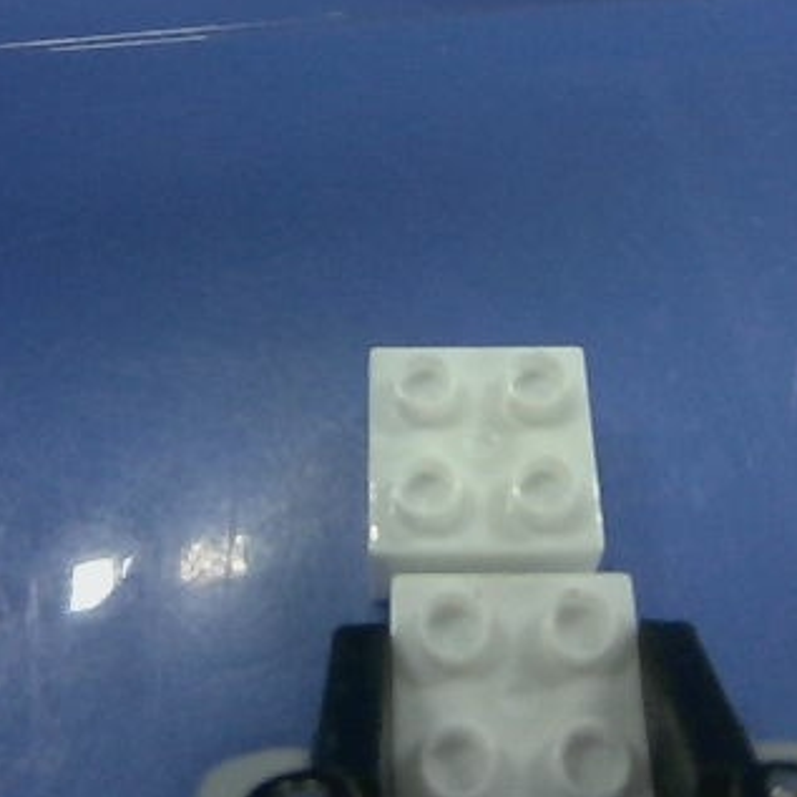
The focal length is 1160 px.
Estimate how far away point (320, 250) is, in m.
0.206
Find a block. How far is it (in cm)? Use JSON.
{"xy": [481, 451], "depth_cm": 16.2}
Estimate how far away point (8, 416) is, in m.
0.186
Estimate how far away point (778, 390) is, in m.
0.191
